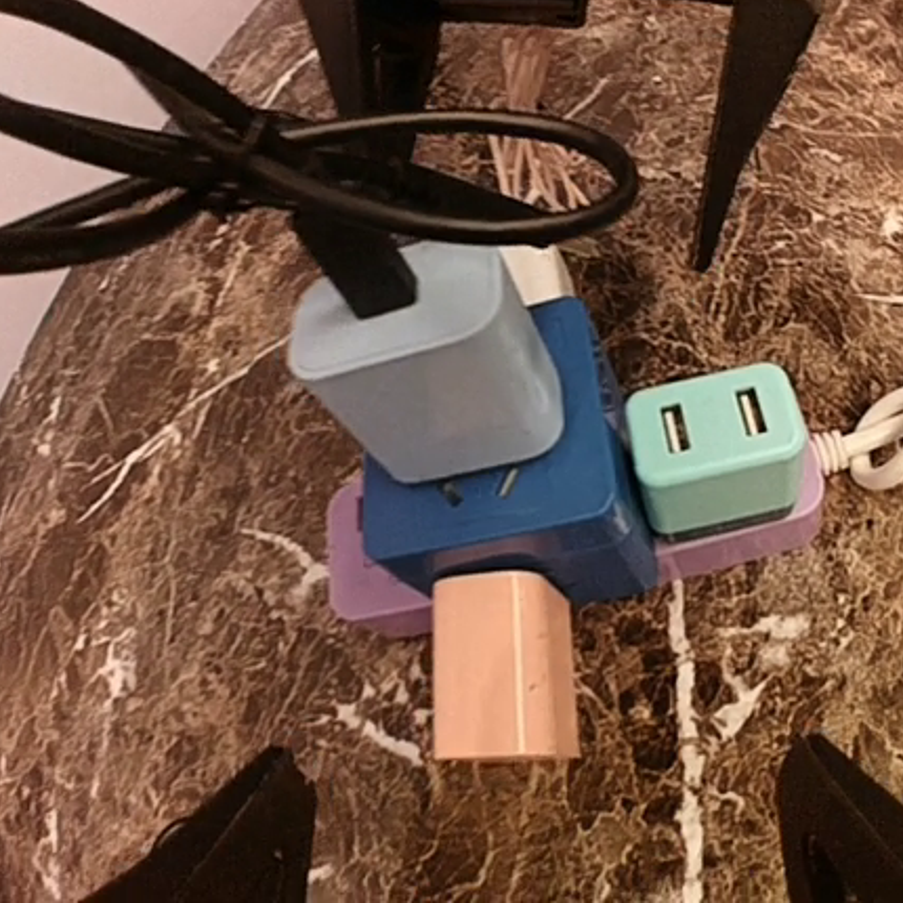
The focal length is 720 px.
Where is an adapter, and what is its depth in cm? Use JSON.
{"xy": [719, 439], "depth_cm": 15.8}
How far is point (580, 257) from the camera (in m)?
0.297
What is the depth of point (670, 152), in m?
0.311
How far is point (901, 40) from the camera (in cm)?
30.1
